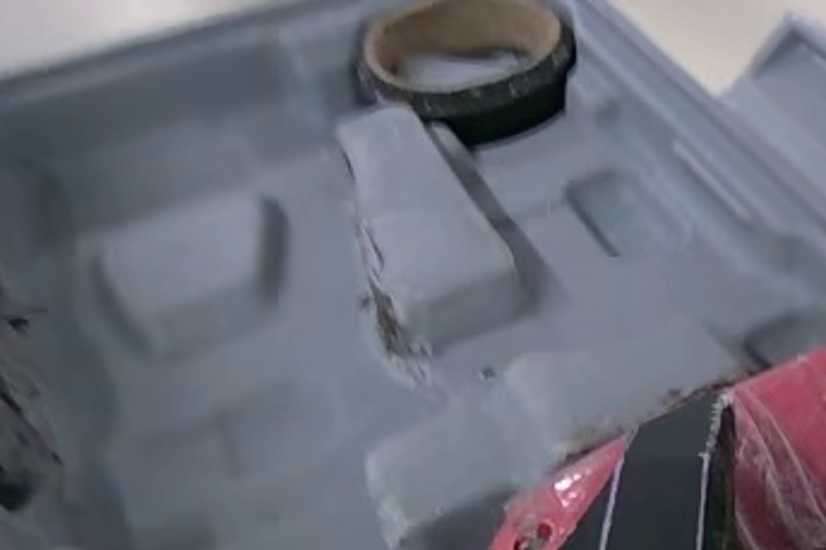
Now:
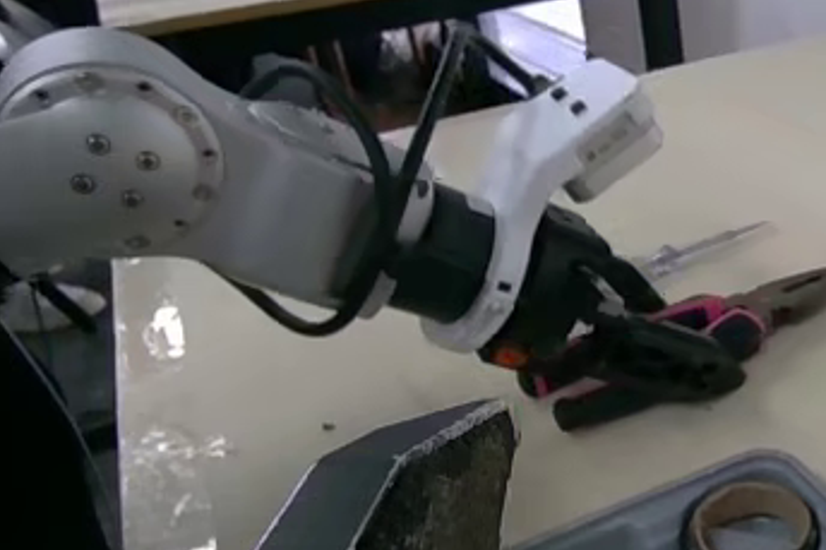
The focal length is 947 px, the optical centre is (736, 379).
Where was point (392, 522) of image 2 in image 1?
on the gripper
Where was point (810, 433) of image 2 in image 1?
out of view
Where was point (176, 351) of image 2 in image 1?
out of view
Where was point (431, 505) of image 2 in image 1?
on the gripper
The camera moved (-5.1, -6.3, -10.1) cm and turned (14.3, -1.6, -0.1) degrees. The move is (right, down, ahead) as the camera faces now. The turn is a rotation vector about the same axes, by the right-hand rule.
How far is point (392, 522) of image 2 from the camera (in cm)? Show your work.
Same point in image 1: it moves with the camera, so can't triangulate
Depth ≈ 7.0 cm
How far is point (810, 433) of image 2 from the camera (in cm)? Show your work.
Same point in image 1: out of view, so can't triangulate
Depth ≈ 35.2 cm
